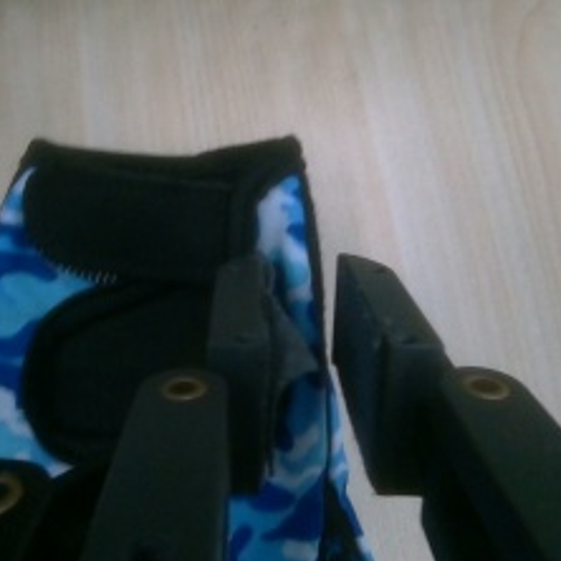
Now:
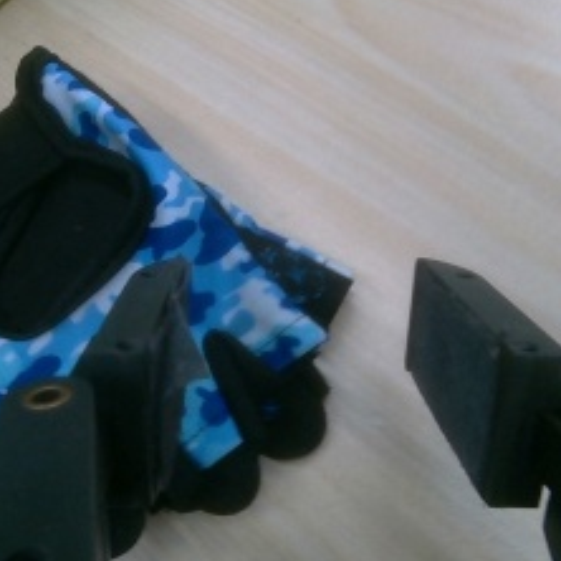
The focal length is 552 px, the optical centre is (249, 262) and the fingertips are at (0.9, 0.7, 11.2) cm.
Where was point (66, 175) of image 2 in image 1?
[201, 288]
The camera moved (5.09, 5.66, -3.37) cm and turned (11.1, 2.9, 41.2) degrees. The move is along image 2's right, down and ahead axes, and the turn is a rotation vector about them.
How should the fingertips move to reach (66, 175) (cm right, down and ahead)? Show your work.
Same point in image 1: (201, 288)
Lens distortion: small
Corrected for the turn = (201, 288) rotated by (-11.1, -2.9, -41.2) degrees = (241, 425)
Parallax in y = 425 - 175 = 250 px
Pixels from centre = 425 - 262 = 163 px
Depth = (focal length × move down - pixels from centre × move ahead) / parallax = (552 × 5.66 - 163 × (-3.37)) / 250 = (3124.32 - (-549.31)) / 250 = 3673.63 / 250 = 14.7 cm
Right of the camera = (x - centre x) × depth / focal length = (66 - 249) × 14.7 / 552 = -4.9 cm
Down from the camera = (y - centre y) × depth / focal length = (175 - 262) × 14.7 / 552 = -2.3 cm
Offset = (right, down, depth) - fingertips = (-4.9, -2.3, 14.7) - (0.9, 0.7, 11.2) = (-5.8, -3.0, 3.5) cm
Would closing now pinch that exact spot? no
